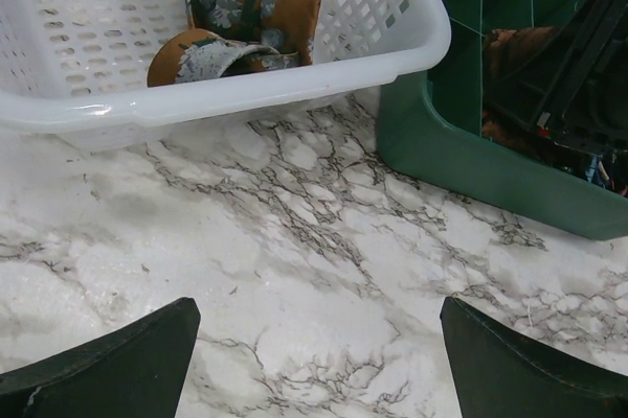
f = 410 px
The vertical direction in the picture that takes the green compartment tray seen at [431, 141] to the basket seen at [75, 56] is up.
In the image, the sideways direction toward the green compartment tray seen at [431, 141] for the gripper is right.
From the camera's view, relative to the green compartment tray seen at [431, 141], the basket seen at [75, 56] is on the left.
